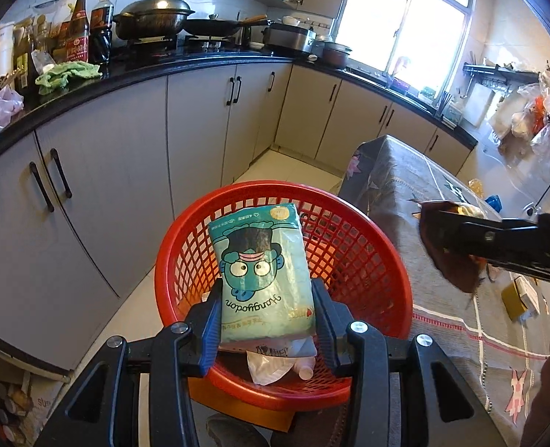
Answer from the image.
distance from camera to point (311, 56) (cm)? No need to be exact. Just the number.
150

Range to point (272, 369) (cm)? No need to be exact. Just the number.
18

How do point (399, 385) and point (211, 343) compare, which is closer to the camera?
point (211, 343)

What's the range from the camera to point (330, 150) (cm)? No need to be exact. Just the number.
159

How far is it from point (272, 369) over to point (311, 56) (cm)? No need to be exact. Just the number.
206

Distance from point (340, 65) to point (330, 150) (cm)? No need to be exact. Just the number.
77

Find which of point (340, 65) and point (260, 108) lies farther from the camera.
point (340, 65)

